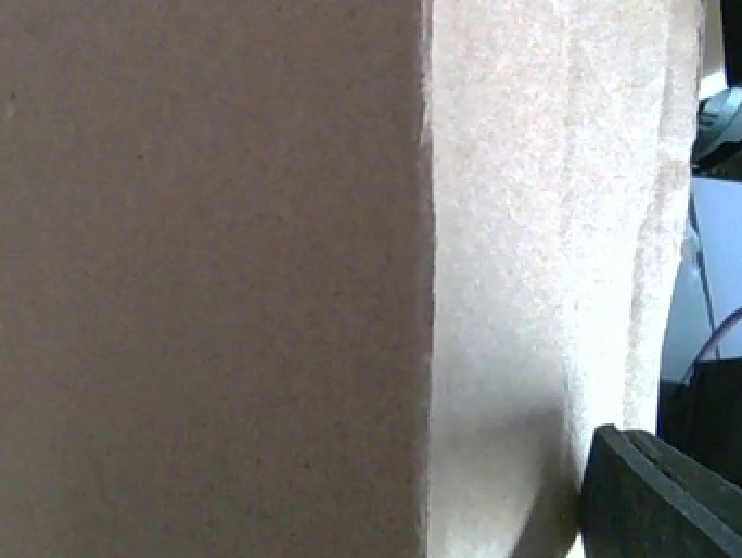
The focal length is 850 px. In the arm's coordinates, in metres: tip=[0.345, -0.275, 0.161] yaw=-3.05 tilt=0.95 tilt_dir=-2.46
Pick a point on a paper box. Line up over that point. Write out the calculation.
Paper box: pixel (254, 200)
Spot straight below the gripper: (240, 472)
Offset right in the image ≈ -0.004 m
Offset up in the image ≈ 0.032 m
Image right, in the arm's axes = (cos(yaw), sin(yaw)) = (cos(-3.05), sin(-3.05)) = (-0.996, -0.091)
Image up, in the arm's axes = (-sin(yaw), cos(yaw)) = (0.091, -0.996)
Move = offset right × image right + offset up × image up = -0.004 × (-0.996, -0.091) + 0.032 × (0.091, -0.996) = (0.007, -0.032) m
New position = tip + move = (0.345, -0.275) + (0.007, -0.032) = (0.352, -0.307) m
Distance to move = √(0.007² + (-0.032)²) = 0.033 m
Lined up to begin with (within 0.02 m)? 0.033 ≥ 0.02, so no
